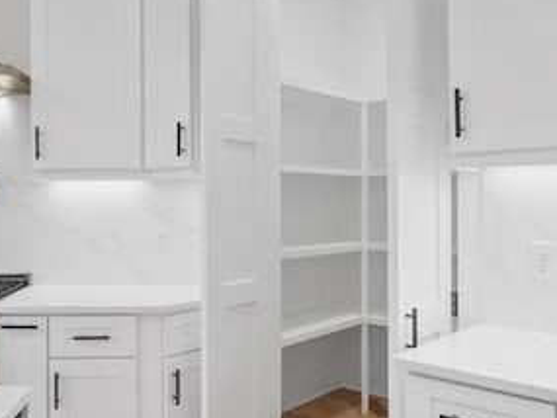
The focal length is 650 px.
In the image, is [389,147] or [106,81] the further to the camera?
[106,81]

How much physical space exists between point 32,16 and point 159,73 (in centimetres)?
68

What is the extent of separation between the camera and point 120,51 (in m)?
3.00

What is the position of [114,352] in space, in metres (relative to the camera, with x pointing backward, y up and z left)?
(-2.74, -0.61, 0.71)

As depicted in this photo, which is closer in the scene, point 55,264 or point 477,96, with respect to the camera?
point 477,96

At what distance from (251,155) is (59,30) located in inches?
43.4

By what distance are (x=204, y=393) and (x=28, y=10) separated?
217cm

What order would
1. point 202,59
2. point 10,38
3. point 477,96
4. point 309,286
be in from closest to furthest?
point 477,96, point 202,59, point 10,38, point 309,286

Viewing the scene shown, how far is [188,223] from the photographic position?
3.37 meters

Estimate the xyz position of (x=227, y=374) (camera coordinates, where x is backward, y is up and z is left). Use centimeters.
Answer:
(-279, -70, 22)

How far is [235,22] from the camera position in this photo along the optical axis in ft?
9.23

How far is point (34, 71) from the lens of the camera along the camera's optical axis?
2998mm

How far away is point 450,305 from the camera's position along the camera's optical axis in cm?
230

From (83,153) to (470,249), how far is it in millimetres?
1769

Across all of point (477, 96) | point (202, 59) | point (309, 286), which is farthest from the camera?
point (309, 286)

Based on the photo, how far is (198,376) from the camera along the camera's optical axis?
2942 millimetres

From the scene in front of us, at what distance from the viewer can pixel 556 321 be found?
7.23 feet

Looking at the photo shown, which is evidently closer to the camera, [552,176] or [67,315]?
[552,176]

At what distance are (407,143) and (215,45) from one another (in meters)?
1.06

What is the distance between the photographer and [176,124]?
2.95 meters

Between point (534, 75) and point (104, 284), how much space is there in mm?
2332

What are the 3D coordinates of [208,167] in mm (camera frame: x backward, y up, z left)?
(-2608, 171, 289)

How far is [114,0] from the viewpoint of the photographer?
9.83 ft
